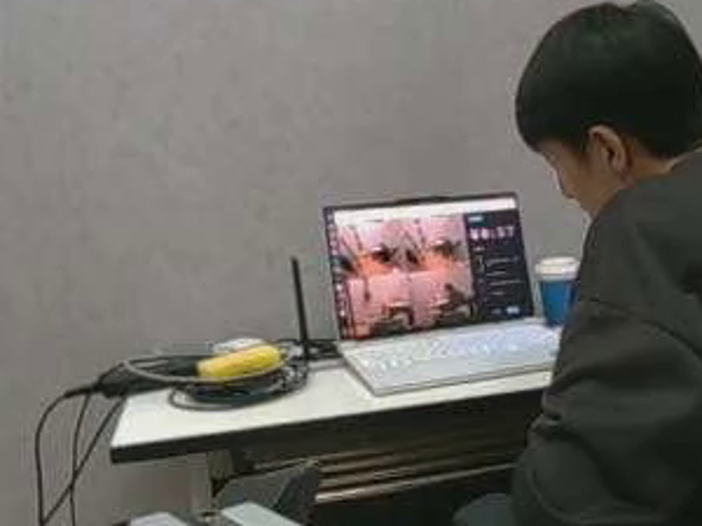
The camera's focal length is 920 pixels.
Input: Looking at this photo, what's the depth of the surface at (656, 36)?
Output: 91.8 cm
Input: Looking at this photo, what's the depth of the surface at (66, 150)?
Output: 165.7 cm
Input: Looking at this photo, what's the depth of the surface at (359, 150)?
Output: 172.4 cm
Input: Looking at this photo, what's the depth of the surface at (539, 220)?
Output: 178.4 cm
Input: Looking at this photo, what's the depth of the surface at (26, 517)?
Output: 170.8 cm
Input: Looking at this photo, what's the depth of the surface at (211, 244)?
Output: 170.5 cm
